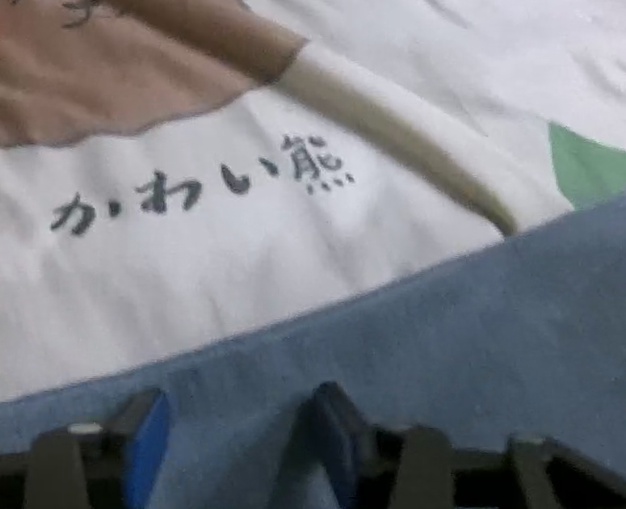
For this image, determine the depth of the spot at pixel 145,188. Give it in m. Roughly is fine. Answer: Close to 0.18 meters.
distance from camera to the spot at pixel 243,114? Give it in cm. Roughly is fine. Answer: 20 centimeters or so.
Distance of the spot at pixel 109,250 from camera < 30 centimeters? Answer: yep
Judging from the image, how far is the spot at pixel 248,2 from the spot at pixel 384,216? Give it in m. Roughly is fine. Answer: Close to 0.12 meters.
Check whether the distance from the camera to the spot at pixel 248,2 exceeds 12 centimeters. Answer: yep
